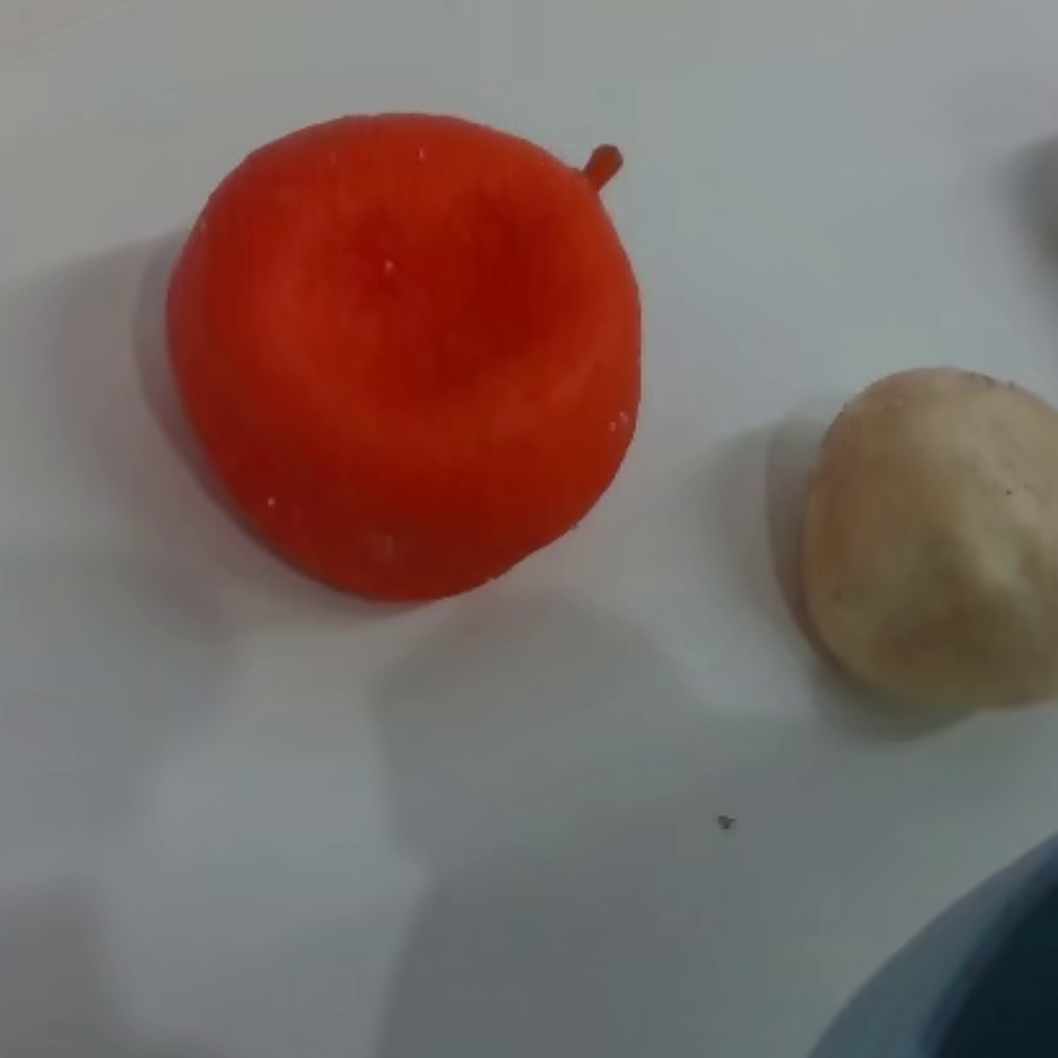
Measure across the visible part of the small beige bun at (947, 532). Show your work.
Real size ~ 6.6 cm
Edge pixels: (873, 383), (1033, 703)
Size in the image = sqrt((1033 - 873)**2 + (703 - 383)**2) = 358 px
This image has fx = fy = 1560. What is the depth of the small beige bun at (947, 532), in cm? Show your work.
Distance from the camera = focal length * real size / size in the image = 1560 * 6.6 / 358 = 28.8 cm
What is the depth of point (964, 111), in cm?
37.3
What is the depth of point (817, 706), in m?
0.297
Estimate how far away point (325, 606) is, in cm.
28.1
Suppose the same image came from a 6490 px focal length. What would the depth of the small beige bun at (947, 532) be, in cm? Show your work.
Distance from the camera = focal length * real size / size in the image = 6490 * 6.6 / 358 = 119.6 cm
